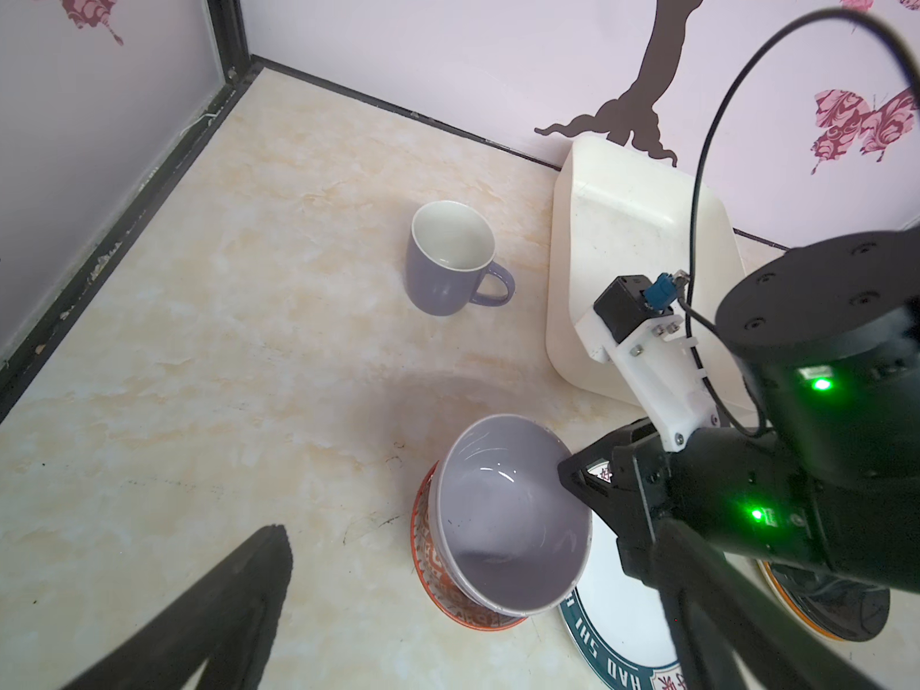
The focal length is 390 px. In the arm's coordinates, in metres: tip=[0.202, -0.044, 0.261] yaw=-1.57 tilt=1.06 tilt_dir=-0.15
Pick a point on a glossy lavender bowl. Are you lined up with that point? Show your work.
Glossy lavender bowl: at (510, 523)
Going straight down, the gripper lands at: (382, 584)
Offset right in the picture ≈ 0.089 m
Offset up in the picture ≈ 0.036 m
Picture right, in the arm's axes = (cos(yaw), sin(yaw)) = (cos(-1.57), sin(-1.57)) = (0.001, -1.000)
Picture up, in the arm's axes = (-sin(yaw), cos(yaw)) = (1.000, 0.001)
Move = offset right * picture right + offset up * picture up = 0.089 * (0.001, -1.000) + 0.036 * (1.000, 0.001) = (0.036, -0.089) m
Target = tip + move = (0.202, -0.044) + (0.036, -0.089) = (0.238, -0.133) m
Distance to move = sqrt(0.036^2 + (-0.089)^2) = 0.096 m
Lined up (within 0.02 m)? 0.096 >= 0.02, so no
